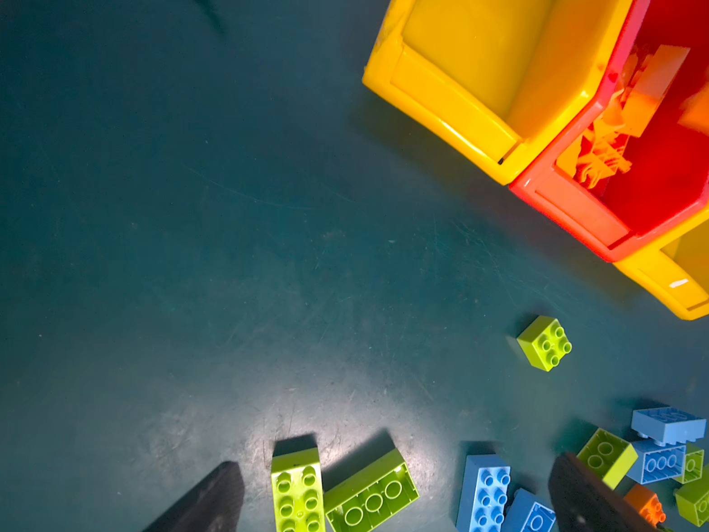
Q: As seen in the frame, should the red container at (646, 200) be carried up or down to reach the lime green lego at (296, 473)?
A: Down
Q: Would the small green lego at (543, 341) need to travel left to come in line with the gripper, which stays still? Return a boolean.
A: True
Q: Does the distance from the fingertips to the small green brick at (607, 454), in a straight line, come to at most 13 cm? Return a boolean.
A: False
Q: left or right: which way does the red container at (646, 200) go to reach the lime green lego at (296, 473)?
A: Left
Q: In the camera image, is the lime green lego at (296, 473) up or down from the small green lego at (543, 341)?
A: Down
